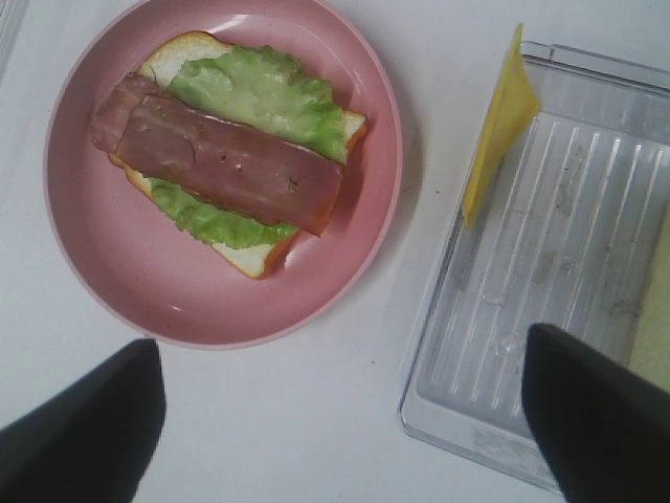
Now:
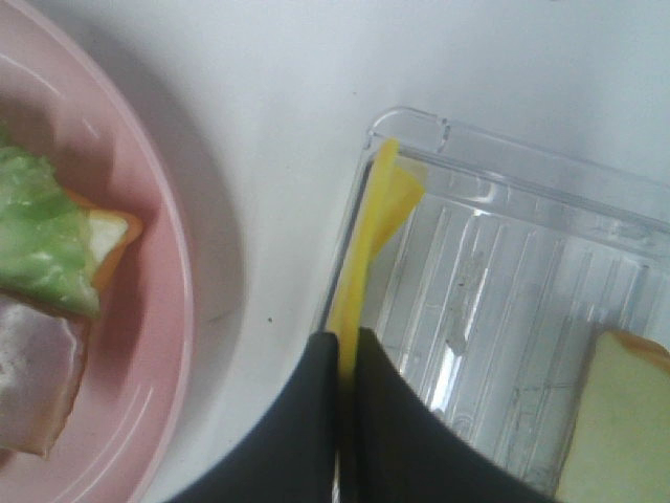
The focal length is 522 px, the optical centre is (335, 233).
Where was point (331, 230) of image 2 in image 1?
[479, 136]
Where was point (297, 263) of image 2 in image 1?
[457, 156]
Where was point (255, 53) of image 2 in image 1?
[436, 33]
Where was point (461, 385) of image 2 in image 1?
[568, 238]
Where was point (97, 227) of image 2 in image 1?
[349, 120]
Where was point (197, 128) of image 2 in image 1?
[399, 76]
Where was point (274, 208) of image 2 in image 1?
[443, 122]
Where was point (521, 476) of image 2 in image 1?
[615, 305]
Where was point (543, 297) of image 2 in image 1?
[627, 181]
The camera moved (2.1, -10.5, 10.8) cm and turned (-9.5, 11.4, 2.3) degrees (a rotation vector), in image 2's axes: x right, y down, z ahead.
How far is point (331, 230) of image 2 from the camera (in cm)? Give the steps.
In image 1: (479, 136)
Lens distortion: small
Corrected for the turn = (479, 136) rotated by (9.5, -11.4, -2.3) degrees = (370, 44)
Shift in y = 44 - 230 = -186 px
Pixels from centre = 44 - 233 = -189 px
Depth = (focal length * move down - pixels from centre * move ahead) / shift = (522 * (-10.5) - (-189) * 10.8) / (-186) = (-5481 - (-2041.2)) / (-186) = -3439.8 / (-186) = 18.5 cm
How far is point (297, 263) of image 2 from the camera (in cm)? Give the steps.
In image 1: (457, 156)
Lens distortion: small
Corrected for the turn = (457, 156) rotated by (9.5, -11.4, -2.3) degrees = (348, 65)
Shift in y = 65 - 263 = -198 px
Pixels from centre = 65 - 233 = -168 px
Depth = (focal length * move down - pixels from centre * move ahead) / shift = (522 * (-10.5) - (-168) * 10.8) / (-198) = (-5481 - (-1814.4)) / (-198) = -3666.6 / (-198) = 18.5 cm
